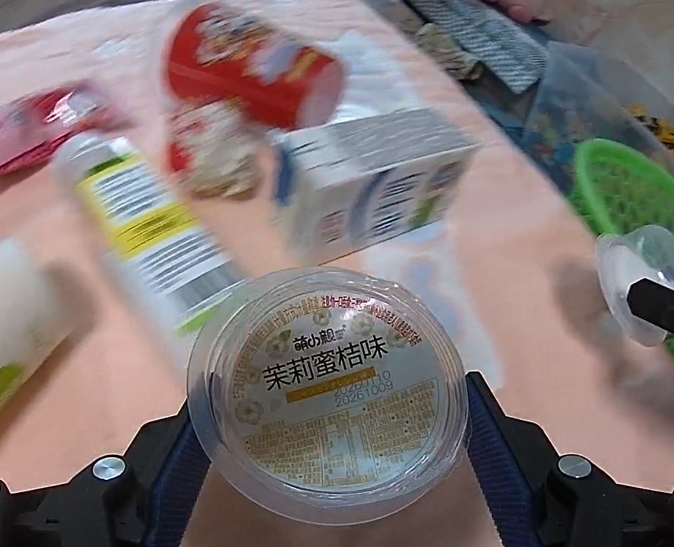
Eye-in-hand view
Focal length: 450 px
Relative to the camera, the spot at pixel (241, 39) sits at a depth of 24 cm.
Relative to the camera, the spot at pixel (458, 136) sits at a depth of 24 cm.
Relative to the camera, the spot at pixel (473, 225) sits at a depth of 29 cm.
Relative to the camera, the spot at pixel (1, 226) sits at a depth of 21 cm.
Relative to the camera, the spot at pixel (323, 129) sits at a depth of 22 cm.
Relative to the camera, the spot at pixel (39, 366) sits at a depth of 17 cm.
